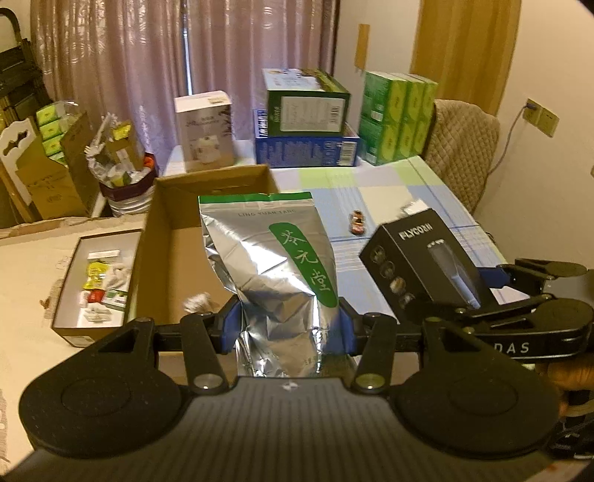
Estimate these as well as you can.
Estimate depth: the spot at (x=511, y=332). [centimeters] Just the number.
9.9
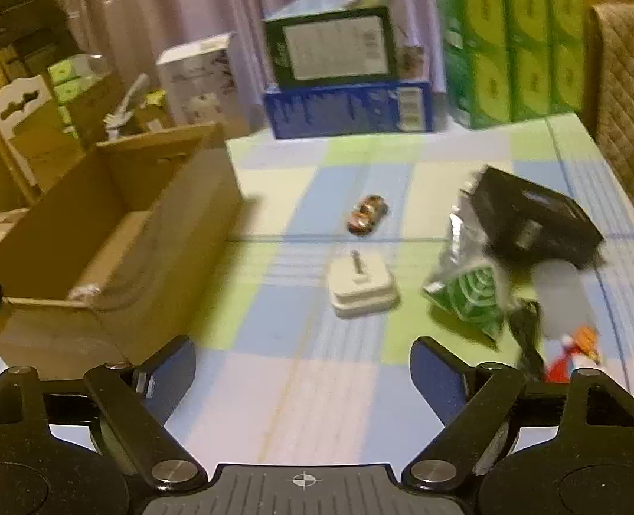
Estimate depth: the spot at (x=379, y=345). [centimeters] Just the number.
39.2
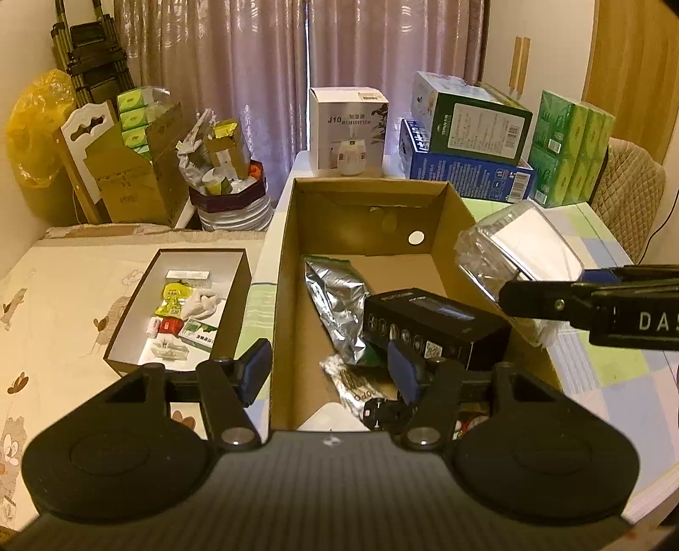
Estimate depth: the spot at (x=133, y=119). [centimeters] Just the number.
101.4
